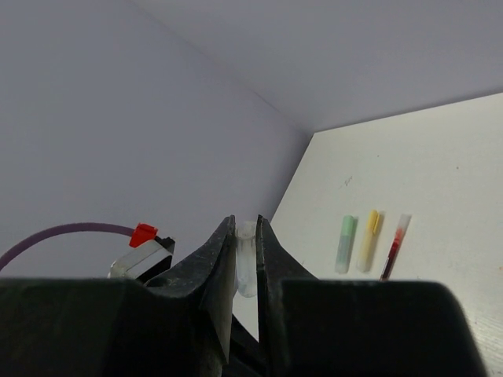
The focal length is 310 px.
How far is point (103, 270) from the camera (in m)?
0.757
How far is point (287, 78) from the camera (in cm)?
77.7
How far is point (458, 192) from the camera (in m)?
0.482
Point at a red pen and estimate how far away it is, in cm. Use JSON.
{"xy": [405, 217], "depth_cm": 53.8}
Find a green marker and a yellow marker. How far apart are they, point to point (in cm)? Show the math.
Green marker: pixel (343, 258), depth ≈ 59.9 cm
Yellow marker: pixel (365, 257), depth ≈ 55.7 cm
Gap in the image plane ≈ 3.2 cm
Depth gap = 59.9 - 55.7 = 4.2 cm
Distance = √(gap in the image plane² + depth gap²) = √(3.2² + 4.2²) = 5.3 cm
